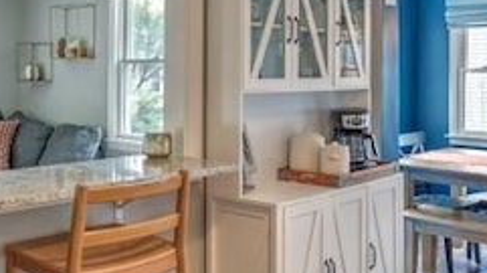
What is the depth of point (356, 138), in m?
3.348
